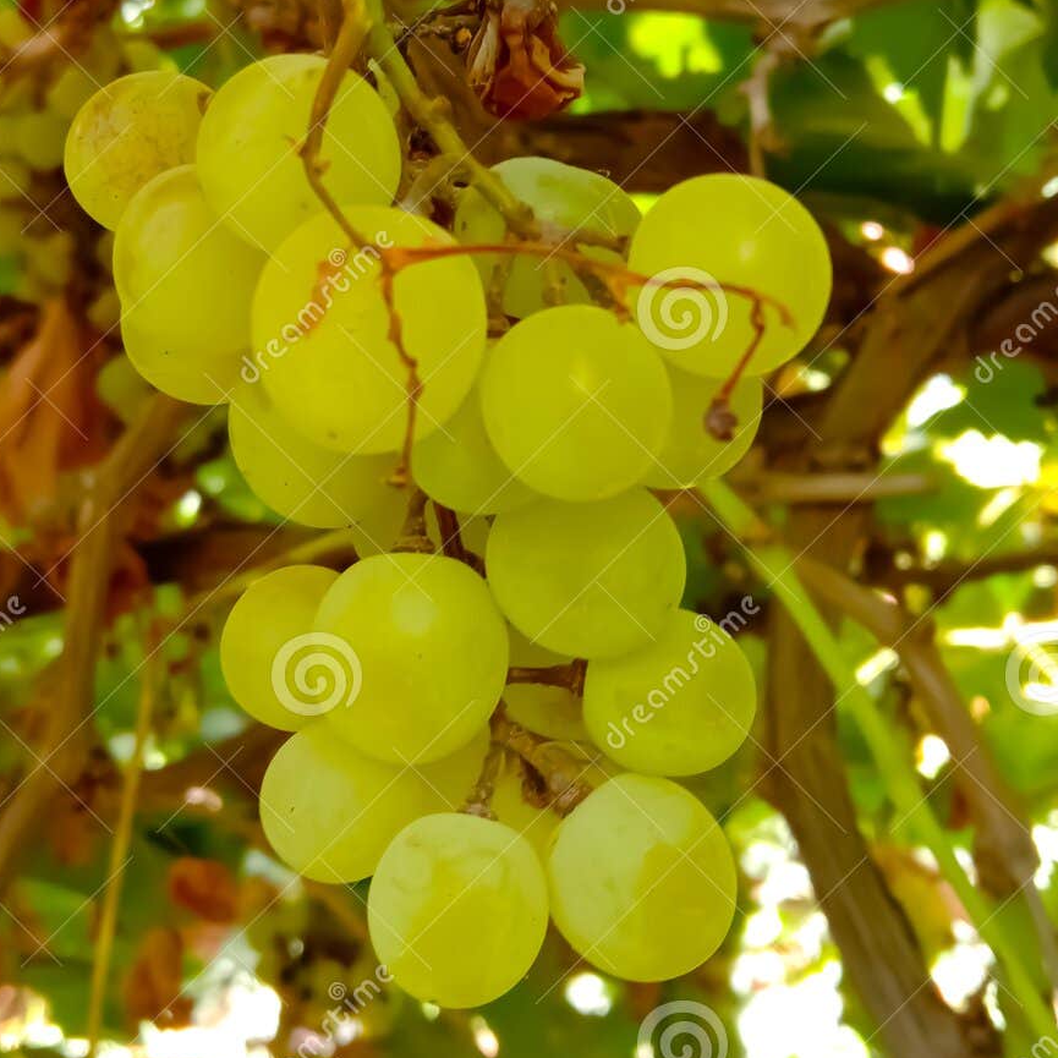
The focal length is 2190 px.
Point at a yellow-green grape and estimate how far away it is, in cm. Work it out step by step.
Location: (356, 332)
Edges: (314, 440), (420, 220)
Size in pixels = sqrt((420 - 314)^2 + (440 - 220)^2) = 244 px
Real size: about 2.4 cm
Depth = focal length * real size / size in pixels = 2190 * 2.4 / 244 = 21.5 cm
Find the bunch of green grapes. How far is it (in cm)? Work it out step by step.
Location: (464, 500)
Edges: (323, 62), (613, 972)
Size in pixels = sqrt((613 - 323)^2 + (972 - 62)^2) = 955 px
Real size: about 9.8 cm
Depth = focal length * real size / size in pixels = 2190 * 9.8 / 955 = 22.5 cm
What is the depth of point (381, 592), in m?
0.219
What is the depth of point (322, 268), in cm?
21.1
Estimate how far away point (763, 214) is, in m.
0.223
